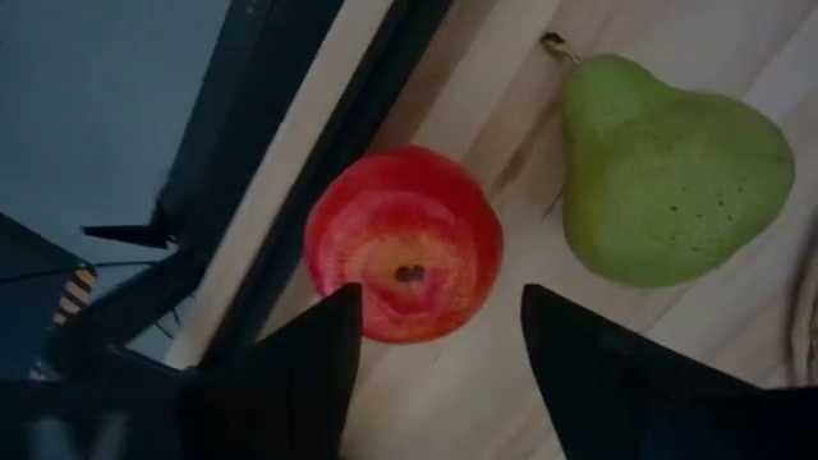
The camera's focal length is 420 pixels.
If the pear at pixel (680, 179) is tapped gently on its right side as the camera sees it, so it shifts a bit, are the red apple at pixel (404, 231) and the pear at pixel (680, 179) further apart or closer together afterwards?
Closer together.

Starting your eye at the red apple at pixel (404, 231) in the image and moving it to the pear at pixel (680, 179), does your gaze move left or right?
Right.

